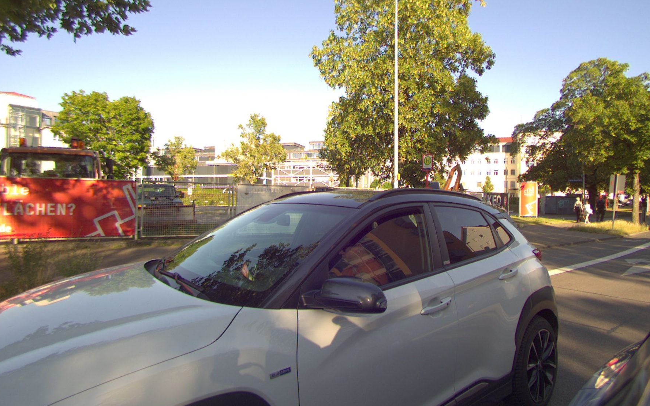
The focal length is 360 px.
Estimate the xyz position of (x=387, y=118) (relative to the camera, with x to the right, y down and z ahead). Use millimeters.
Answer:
(2920, -3775, 16937)

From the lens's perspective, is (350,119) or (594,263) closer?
(594,263)

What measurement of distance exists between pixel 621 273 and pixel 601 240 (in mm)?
8764

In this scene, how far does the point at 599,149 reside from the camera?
23.0 metres

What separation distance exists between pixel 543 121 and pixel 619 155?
62.7 feet

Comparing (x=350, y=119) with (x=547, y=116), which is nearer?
(x=350, y=119)

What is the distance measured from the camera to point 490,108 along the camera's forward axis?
15.3 metres

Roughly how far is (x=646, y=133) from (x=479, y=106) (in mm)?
12136

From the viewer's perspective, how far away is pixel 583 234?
1650cm

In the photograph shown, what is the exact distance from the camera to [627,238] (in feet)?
52.4

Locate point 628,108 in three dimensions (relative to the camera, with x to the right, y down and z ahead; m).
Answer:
(15.70, -4.74, 19.24)

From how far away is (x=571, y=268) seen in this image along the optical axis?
8393 millimetres

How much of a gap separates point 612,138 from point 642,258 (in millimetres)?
16140

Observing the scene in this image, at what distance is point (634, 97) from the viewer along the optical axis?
20304 millimetres

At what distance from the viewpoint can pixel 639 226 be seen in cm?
2023

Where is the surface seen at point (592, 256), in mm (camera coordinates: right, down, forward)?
(7519, 1441, 10520)

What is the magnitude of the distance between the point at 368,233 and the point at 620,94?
26683 millimetres

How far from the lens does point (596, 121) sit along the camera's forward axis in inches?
840

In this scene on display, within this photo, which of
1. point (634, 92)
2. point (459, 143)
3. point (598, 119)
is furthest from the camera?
point (598, 119)

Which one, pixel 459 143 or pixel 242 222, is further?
pixel 459 143

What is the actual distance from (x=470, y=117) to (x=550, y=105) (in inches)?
1173

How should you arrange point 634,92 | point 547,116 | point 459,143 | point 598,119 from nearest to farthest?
point 459,143
point 634,92
point 598,119
point 547,116

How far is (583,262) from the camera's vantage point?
31.0 ft
